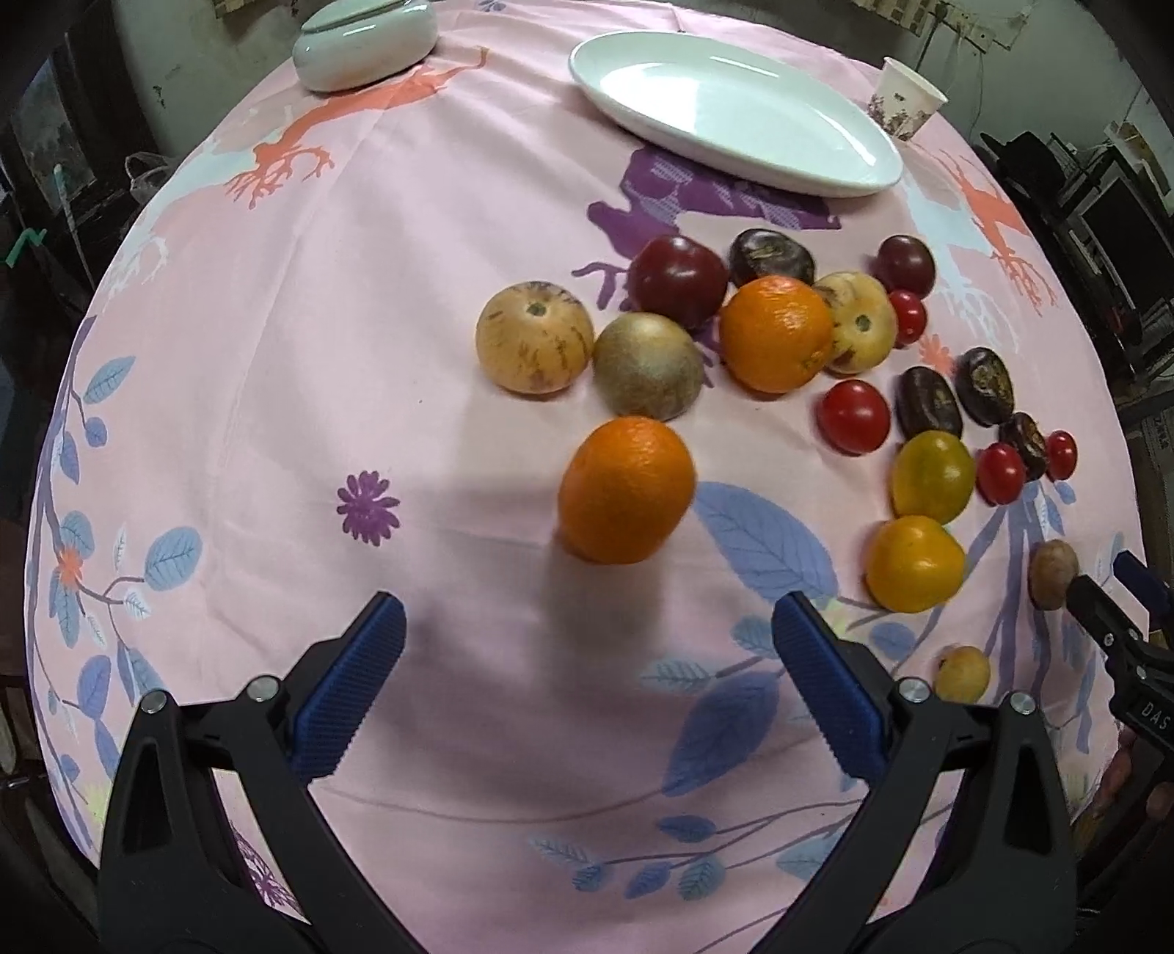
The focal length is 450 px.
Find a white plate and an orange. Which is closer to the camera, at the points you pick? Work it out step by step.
White plate: pixel (735, 111), depth ≈ 25.4 cm
Orange: pixel (629, 481), depth ≈ 12.2 cm
Comparison: 12.2 < 25.4
Closer: orange
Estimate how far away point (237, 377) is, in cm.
16.0
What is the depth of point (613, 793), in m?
0.123
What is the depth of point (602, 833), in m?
0.119
